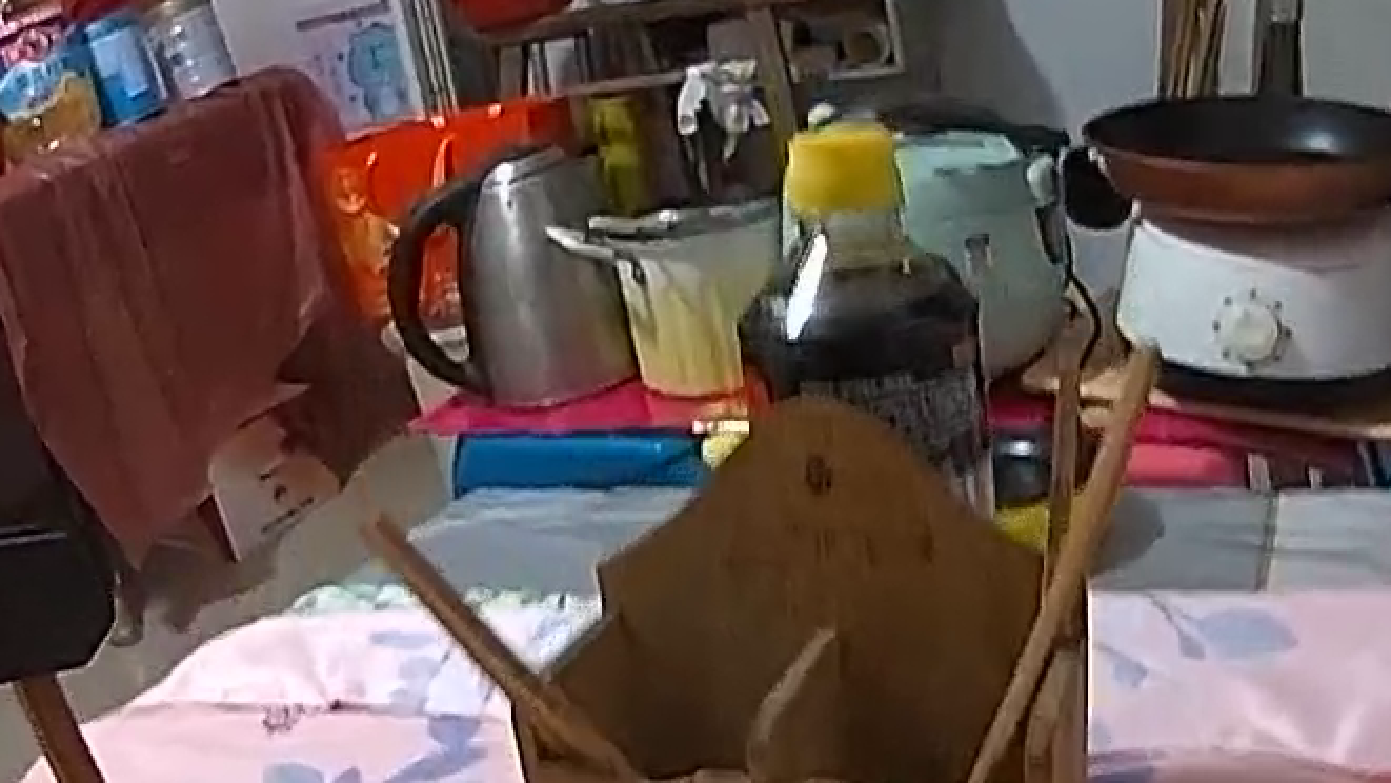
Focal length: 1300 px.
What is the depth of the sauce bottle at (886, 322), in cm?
38.0
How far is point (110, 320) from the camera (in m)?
1.659
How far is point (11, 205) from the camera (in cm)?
144.3
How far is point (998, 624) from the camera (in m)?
0.348
